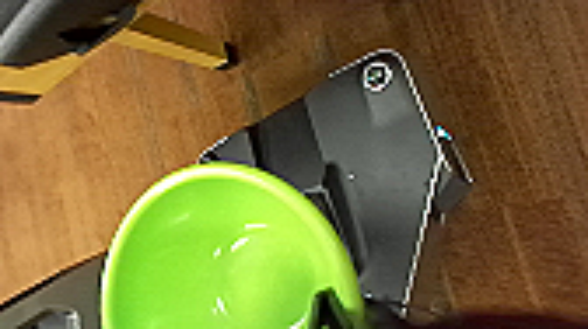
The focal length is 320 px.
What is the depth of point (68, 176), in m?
1.937
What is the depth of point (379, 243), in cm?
61.5
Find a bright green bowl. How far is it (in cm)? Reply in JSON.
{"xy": [229, 253], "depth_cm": 17.5}
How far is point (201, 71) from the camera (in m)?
1.267
